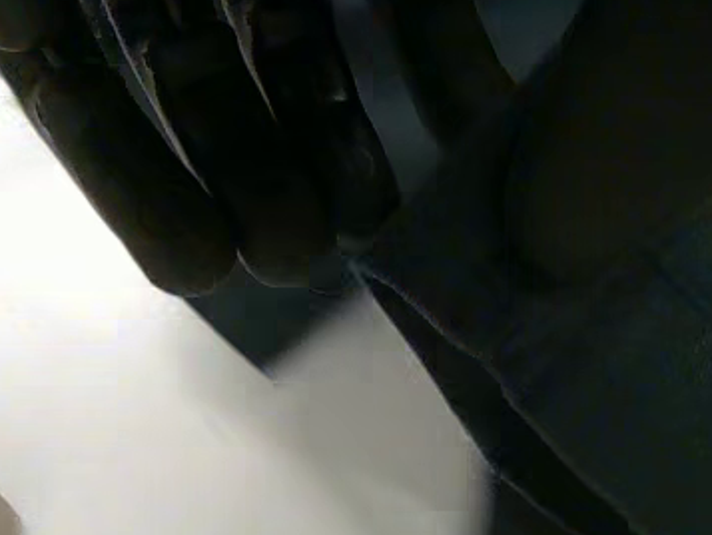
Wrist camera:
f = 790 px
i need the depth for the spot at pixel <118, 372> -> Approximately 0.279 metres.
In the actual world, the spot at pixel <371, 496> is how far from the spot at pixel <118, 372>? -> Approximately 0.112 metres.
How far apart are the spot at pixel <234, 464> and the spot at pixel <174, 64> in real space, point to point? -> It's about 0.151 metres.
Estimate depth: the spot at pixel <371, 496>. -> Maybe 0.217 metres.
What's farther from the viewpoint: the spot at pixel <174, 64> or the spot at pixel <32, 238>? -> The spot at pixel <32, 238>, I'd say.
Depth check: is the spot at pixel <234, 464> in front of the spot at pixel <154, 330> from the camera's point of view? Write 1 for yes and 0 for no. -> 1
